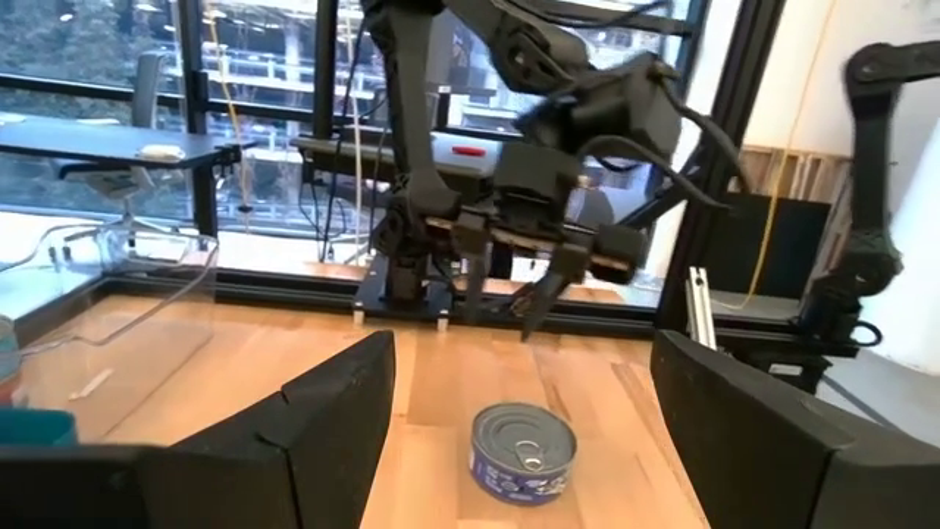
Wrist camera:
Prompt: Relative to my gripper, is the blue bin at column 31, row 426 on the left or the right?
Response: left

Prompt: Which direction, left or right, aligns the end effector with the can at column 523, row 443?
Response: right

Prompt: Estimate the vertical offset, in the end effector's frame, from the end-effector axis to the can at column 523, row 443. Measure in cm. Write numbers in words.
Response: down twenty-two centimetres

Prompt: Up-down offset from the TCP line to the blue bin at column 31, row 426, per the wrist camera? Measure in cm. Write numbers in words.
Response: down fourteen centimetres

